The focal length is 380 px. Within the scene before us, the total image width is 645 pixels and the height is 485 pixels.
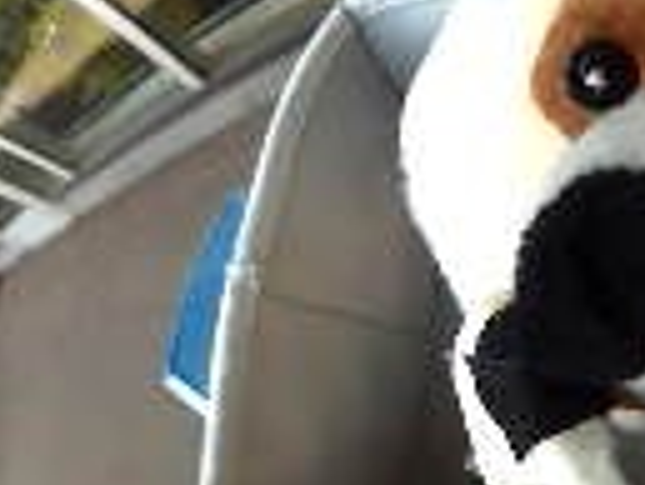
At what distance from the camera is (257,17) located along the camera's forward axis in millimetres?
1384

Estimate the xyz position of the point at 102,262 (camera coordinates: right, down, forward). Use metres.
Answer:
(-1.213, 0.111, 1.897)

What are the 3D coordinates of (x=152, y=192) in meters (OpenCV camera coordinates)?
(-0.882, -0.263, 1.852)

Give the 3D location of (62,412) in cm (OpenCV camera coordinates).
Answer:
(-141.0, 93.8, 168.4)

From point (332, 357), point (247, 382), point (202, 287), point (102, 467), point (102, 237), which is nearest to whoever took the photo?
point (247, 382)

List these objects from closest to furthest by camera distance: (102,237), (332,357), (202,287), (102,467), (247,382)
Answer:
1. (247,382)
2. (332,357)
3. (202,287)
4. (102,467)
5. (102,237)

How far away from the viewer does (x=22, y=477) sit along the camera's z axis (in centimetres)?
173.2

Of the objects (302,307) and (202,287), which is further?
(202,287)

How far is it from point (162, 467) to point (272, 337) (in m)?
1.510

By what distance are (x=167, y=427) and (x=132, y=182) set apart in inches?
52.57

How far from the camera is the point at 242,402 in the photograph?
0.356 feet

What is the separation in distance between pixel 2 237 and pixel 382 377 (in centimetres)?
332.1

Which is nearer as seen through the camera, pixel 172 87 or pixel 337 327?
pixel 337 327

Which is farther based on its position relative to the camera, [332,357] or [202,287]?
[202,287]

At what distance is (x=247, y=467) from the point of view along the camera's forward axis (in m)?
0.106

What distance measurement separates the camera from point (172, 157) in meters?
1.820

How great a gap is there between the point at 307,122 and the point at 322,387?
9.8 centimetres

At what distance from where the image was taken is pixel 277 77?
1.462m

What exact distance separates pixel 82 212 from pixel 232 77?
1.473 m

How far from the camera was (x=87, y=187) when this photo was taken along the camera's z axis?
76.41 inches

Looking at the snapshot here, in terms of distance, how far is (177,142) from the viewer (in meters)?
1.733

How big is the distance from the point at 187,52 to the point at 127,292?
44.84 inches

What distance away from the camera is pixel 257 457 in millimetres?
110
